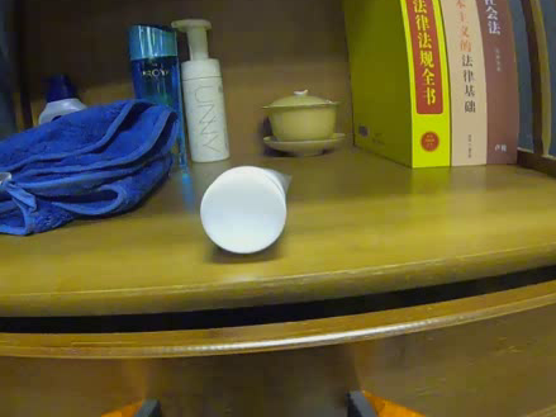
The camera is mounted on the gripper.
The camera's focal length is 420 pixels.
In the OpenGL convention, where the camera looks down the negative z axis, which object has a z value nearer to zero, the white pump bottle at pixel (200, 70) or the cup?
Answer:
the cup
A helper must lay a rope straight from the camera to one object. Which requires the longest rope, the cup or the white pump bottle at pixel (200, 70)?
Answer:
the white pump bottle
